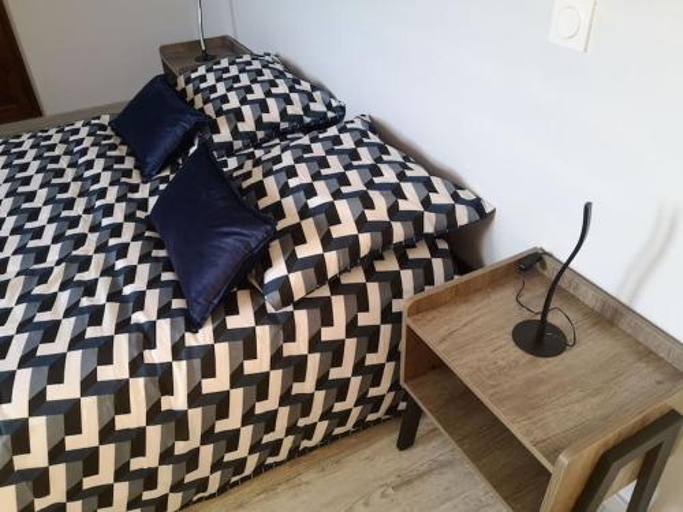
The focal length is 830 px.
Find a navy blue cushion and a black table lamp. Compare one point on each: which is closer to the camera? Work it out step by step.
Navy blue cushion: pixel (208, 232), depth: about 195.9 cm
Black table lamp: pixel (541, 328), depth: about 175.9 cm
Comparison: 175.9 < 195.9
Answer: black table lamp
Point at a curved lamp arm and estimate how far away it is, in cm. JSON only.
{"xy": [562, 272], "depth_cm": 168.8}
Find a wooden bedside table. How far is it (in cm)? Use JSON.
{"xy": [191, 49], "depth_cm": 351.3}
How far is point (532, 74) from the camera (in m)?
1.809
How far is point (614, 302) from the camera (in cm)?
180.4
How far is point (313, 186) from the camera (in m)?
2.061
